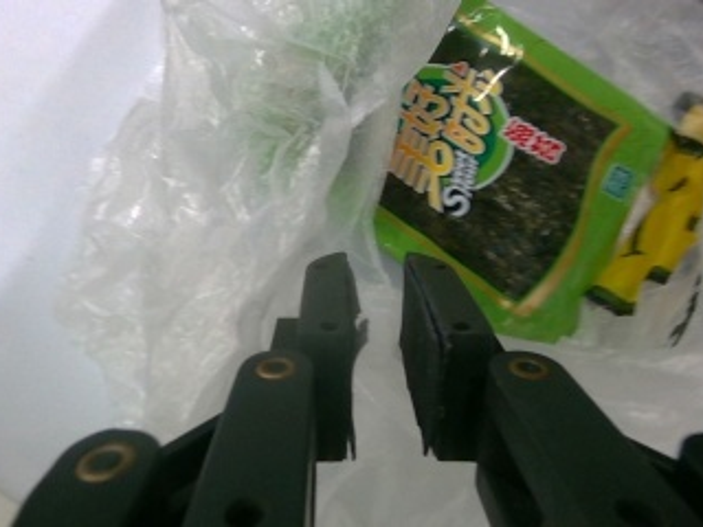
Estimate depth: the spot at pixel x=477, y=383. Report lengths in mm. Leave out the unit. 73
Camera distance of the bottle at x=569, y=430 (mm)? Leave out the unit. Not found.
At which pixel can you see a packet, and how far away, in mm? x=512, y=187, 159 mm
